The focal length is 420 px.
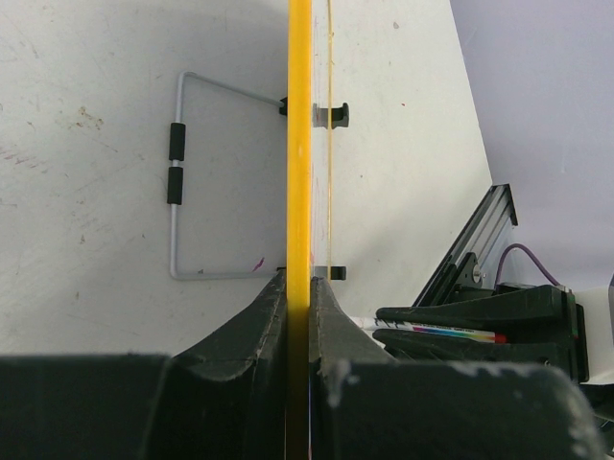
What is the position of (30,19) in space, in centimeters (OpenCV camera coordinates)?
(-15.6, -11.9, 23.6)

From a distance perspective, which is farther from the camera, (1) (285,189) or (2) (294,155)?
(1) (285,189)

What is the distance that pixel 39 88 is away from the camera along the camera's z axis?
0.24 m

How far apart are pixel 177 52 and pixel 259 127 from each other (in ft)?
0.29

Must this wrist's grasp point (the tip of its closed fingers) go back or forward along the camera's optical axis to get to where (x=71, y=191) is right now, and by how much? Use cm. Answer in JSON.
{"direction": "forward", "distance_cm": 10.1}

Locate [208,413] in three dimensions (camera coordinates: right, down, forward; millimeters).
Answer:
(-11, 21, 48)

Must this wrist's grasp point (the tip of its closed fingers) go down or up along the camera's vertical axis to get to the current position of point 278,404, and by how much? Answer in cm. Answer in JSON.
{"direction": "down", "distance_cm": 2.1}

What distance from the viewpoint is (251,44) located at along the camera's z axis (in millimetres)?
352

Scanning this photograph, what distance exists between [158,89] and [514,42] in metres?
0.60

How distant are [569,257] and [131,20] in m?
0.84

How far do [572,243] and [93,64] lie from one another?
32.86 inches

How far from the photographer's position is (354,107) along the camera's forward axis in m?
0.45

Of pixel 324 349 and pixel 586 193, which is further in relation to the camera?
pixel 586 193

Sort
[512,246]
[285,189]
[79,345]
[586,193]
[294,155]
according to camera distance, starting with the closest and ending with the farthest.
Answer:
[294,155]
[79,345]
[285,189]
[586,193]
[512,246]

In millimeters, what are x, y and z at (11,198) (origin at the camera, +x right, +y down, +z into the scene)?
(-162, -17, 229)

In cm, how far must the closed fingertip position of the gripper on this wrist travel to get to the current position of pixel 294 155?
5.3

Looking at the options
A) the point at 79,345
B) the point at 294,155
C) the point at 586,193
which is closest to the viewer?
the point at 294,155

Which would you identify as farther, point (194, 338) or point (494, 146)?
point (494, 146)

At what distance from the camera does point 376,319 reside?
31.9cm

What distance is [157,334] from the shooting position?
0.946 ft

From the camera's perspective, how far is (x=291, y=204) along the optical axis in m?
0.11

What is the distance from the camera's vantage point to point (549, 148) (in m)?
0.71

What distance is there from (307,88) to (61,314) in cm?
21.5

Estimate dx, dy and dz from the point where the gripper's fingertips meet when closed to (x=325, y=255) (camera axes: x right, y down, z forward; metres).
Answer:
(0.020, 0.006, 0.256)

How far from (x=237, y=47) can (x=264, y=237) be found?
158 mm

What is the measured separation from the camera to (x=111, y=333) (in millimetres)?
266

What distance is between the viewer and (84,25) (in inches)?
10.12
